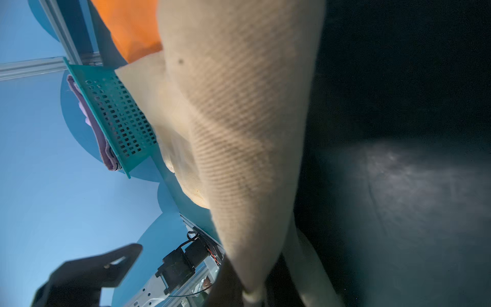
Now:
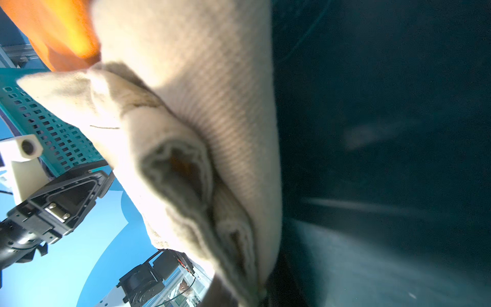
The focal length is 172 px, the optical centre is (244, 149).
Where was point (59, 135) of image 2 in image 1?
[121, 122]
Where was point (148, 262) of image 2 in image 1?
[180, 247]
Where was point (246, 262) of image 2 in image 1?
moved
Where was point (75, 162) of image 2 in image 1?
[133, 147]
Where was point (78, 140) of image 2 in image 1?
[137, 128]
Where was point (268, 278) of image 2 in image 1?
on the gripper
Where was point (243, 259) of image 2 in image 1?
moved
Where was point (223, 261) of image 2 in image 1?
moved
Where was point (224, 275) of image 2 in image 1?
moved
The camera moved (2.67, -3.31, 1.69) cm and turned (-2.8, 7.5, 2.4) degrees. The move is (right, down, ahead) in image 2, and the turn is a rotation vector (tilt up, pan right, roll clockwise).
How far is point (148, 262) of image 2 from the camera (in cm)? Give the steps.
Same point in image 1: (180, 247)
Lens distortion: small, but non-square pixels can throw off triangulation
Depth ≈ 51.7 cm
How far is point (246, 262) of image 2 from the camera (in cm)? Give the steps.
Same point in image 1: it moved, so can't triangulate
Depth ≈ 6.4 cm
